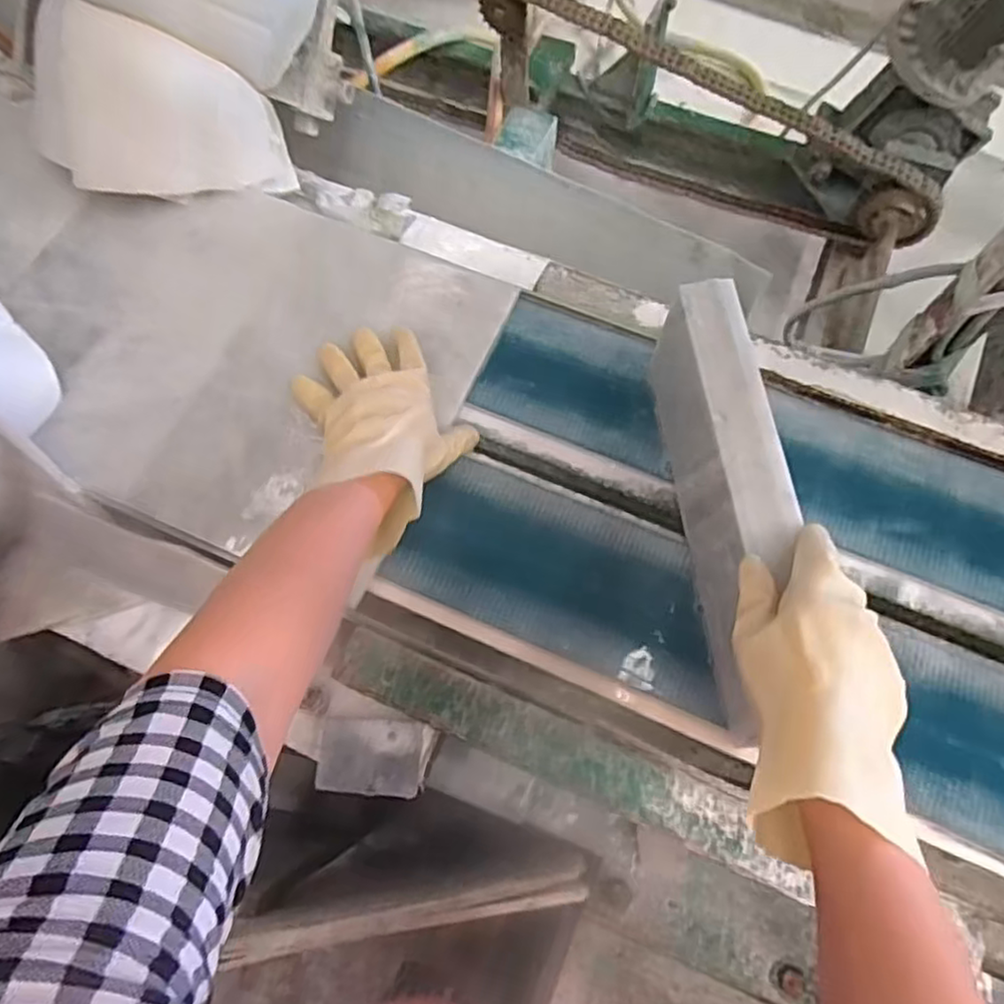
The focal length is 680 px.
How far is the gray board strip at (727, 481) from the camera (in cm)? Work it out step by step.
Edges: (665, 320), (756, 737)
True size ~ 29.2 cm
Apparent size = sqrt((756 - 665)**2 + (737 - 320)**2) = 427 px
Distance = focal length * true size / apparent size = 680 * 29.2 / 427 = 46.5 cm
